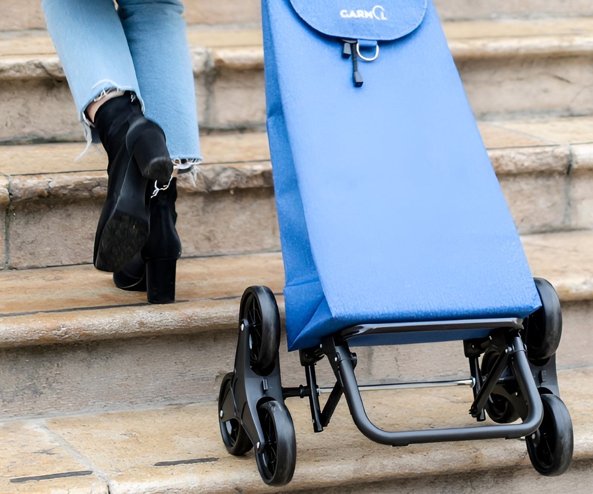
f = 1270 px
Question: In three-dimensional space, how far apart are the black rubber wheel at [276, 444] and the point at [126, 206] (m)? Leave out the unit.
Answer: 0.430

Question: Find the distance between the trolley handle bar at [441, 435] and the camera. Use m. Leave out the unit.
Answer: 1.725

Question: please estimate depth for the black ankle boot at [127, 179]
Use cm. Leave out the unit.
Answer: 192.4

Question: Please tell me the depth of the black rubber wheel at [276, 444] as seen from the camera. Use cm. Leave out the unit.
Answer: 178.7

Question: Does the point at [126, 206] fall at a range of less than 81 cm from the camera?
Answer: nope

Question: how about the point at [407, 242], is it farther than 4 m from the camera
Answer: nope

